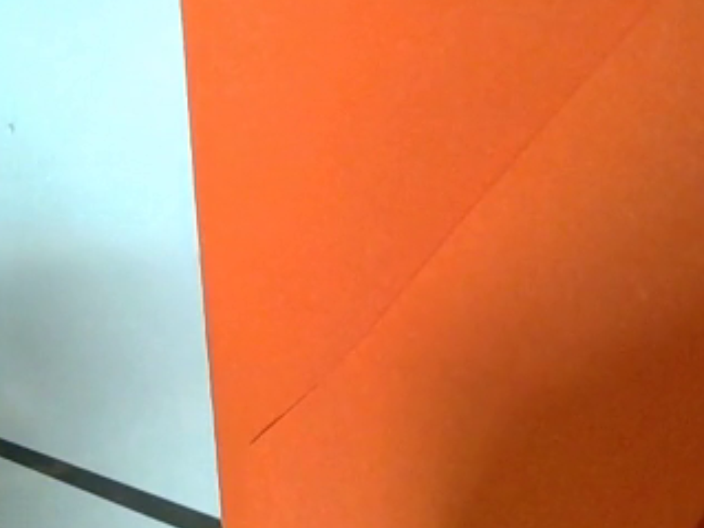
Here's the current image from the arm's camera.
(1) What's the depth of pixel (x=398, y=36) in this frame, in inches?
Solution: 3.2 inches
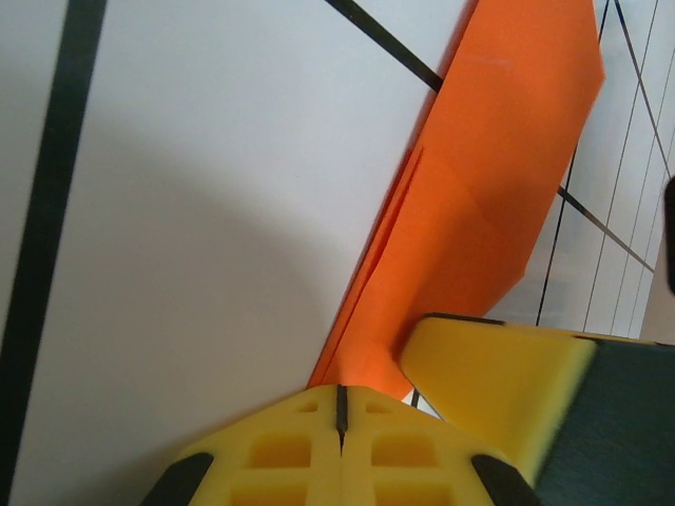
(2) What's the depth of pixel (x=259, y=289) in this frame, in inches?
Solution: 3.0 inches
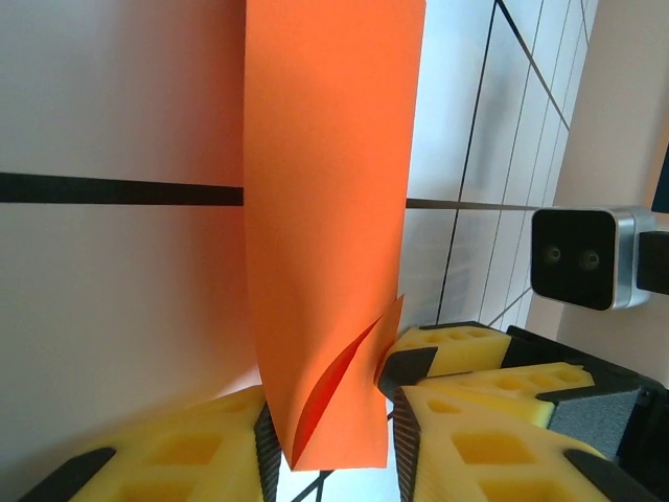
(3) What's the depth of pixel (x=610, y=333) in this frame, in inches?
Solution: 6.7 inches
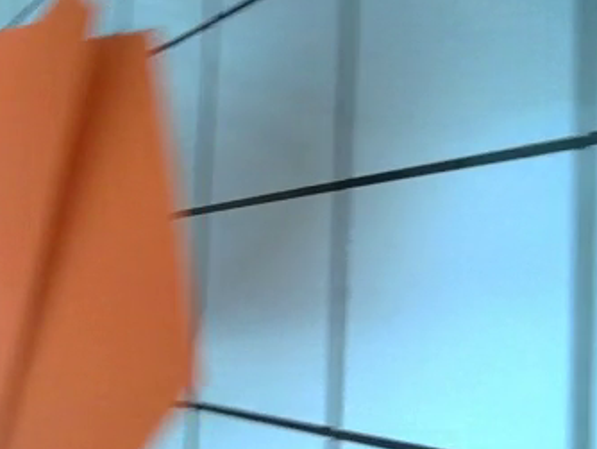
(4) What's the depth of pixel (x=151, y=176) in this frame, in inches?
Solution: 7.2 inches
